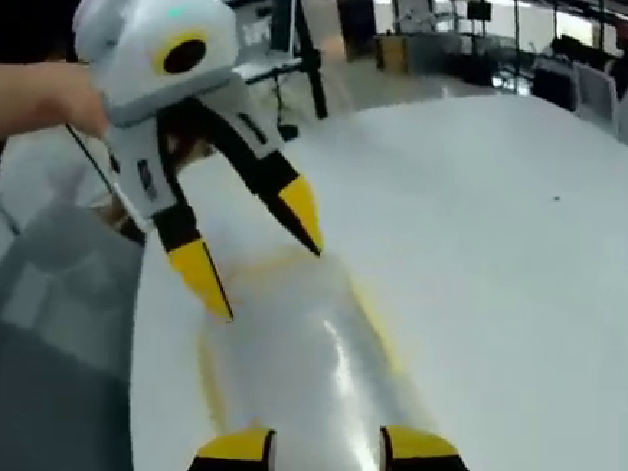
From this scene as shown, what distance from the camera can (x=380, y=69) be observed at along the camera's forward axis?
14.875 feet

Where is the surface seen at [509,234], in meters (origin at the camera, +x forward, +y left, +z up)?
(0.302, -0.226, 0.010)

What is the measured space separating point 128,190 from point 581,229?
0.47 meters

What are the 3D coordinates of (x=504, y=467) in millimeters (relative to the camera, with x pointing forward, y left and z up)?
(131, -133, -154)

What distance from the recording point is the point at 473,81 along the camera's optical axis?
376.1 cm

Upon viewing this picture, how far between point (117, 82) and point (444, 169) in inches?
17.09

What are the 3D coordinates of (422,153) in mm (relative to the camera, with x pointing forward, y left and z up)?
(481, -181, 144)

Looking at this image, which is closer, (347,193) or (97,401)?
(97,401)

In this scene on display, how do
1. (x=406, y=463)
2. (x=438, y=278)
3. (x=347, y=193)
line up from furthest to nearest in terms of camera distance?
(x=347, y=193) > (x=438, y=278) > (x=406, y=463)

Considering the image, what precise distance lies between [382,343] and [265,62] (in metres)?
0.77

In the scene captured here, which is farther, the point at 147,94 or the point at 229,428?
the point at 229,428

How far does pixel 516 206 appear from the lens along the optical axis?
0.34 metres

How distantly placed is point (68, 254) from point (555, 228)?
0.62 metres

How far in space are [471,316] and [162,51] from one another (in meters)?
0.29

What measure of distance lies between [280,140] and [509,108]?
791 millimetres

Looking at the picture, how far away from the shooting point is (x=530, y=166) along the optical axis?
414 mm

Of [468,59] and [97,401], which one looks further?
[468,59]

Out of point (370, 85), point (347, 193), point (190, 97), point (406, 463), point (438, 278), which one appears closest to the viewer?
point (406, 463)

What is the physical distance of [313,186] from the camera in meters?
0.45

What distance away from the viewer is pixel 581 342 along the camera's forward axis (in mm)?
182

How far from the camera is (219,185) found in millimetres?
524

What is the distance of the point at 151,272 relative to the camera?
371mm

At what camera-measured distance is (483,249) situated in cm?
29.1
